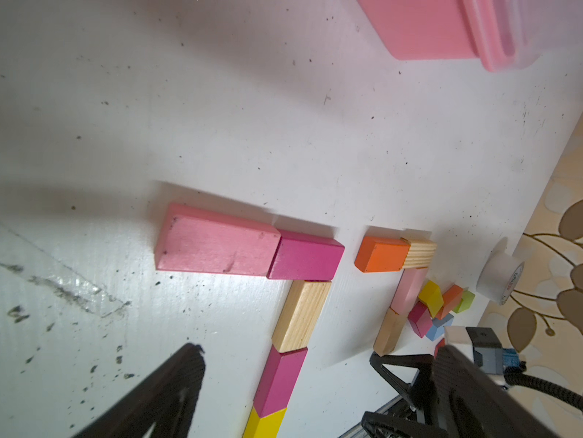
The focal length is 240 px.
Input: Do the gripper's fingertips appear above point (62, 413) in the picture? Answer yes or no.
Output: yes
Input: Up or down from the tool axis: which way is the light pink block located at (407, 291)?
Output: down
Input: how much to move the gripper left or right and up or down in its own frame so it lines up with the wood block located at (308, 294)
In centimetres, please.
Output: left 0.9, down 4.5
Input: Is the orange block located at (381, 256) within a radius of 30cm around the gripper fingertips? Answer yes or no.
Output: yes
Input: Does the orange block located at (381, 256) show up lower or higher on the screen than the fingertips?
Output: higher
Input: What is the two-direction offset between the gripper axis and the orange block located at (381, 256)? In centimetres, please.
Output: right 5.7, down 4.5
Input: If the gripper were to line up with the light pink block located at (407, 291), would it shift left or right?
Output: right
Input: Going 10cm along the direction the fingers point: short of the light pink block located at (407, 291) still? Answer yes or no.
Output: yes
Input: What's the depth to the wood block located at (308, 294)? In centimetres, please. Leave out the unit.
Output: 18.7
